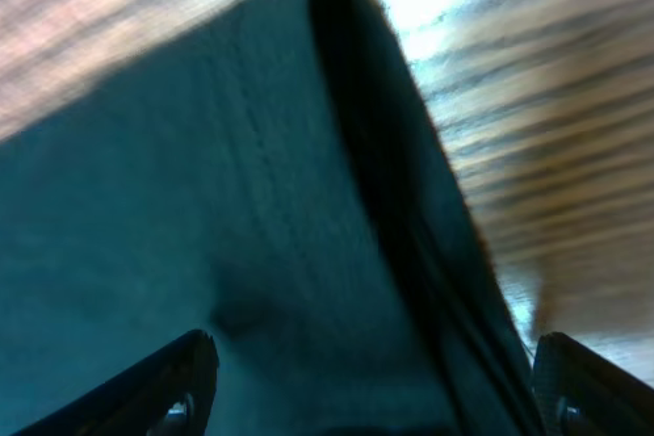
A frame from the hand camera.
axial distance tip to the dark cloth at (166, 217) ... 27 mm
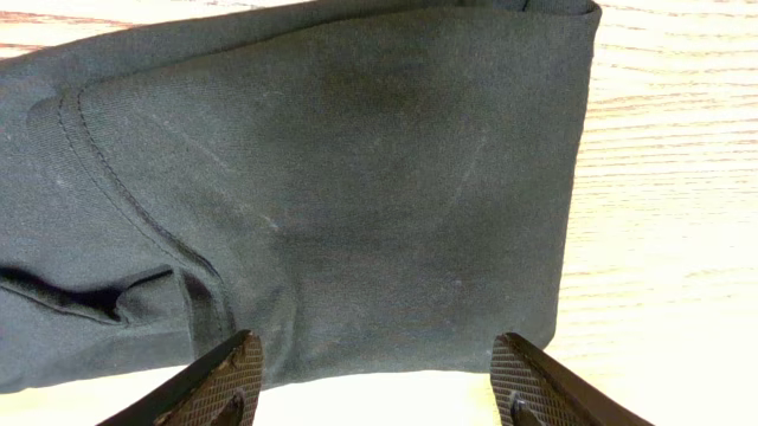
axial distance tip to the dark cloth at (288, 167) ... 82 mm
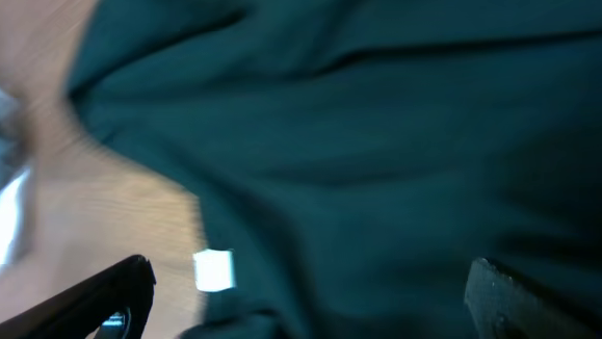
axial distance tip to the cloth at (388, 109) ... 90 mm
